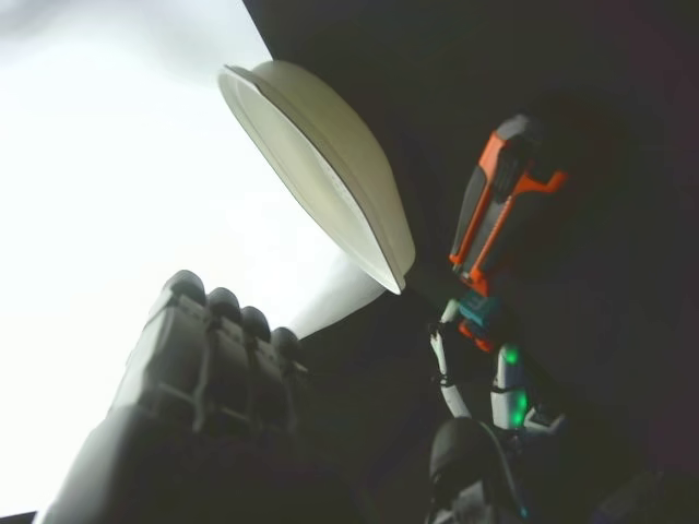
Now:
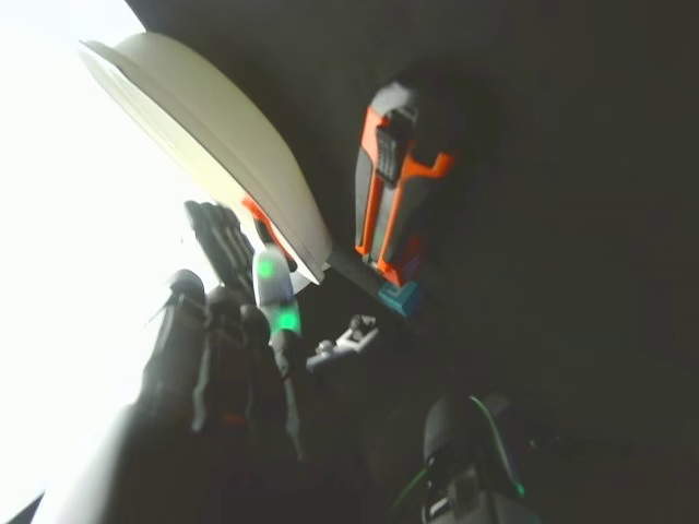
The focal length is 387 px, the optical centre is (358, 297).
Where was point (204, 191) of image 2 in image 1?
[295, 202]
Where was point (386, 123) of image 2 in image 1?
[509, 146]
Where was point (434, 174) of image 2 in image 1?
[547, 189]
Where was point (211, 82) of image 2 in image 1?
[332, 105]
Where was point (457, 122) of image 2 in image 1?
[575, 147]
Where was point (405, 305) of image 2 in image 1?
[486, 317]
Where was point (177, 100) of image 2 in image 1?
[307, 119]
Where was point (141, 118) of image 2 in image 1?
[254, 134]
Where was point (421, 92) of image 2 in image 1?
[545, 120]
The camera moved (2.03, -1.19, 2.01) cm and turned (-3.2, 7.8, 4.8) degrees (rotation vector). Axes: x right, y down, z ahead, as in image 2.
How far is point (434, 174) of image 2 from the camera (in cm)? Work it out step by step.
Match in image 1: (547, 189)
Lens distortion: too large to triangulate
Depth ≈ 11.1 cm
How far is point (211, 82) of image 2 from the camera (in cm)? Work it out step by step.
Match in image 1: (332, 105)
Lens distortion: too large to triangulate
Depth ≈ 18.2 cm
